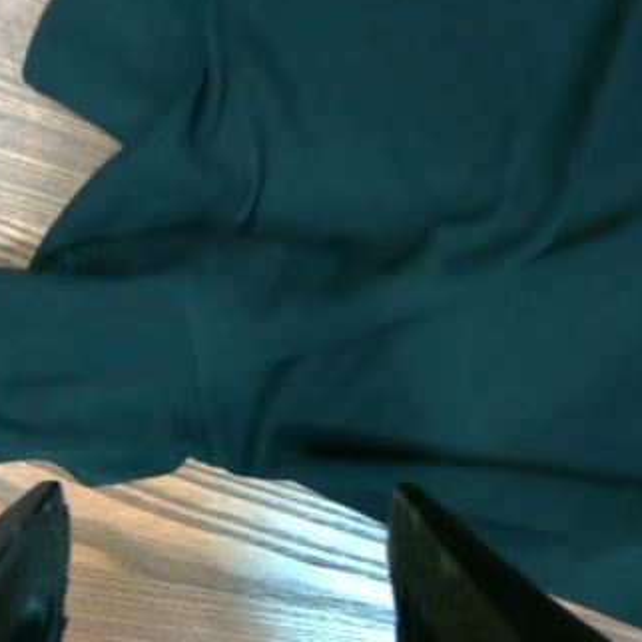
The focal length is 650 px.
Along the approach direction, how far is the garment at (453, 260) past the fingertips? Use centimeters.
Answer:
The garment at (453, 260): 24.5 cm.
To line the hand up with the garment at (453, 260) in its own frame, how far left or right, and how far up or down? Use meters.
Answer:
Shift 0.117 m right and 0.068 m down.
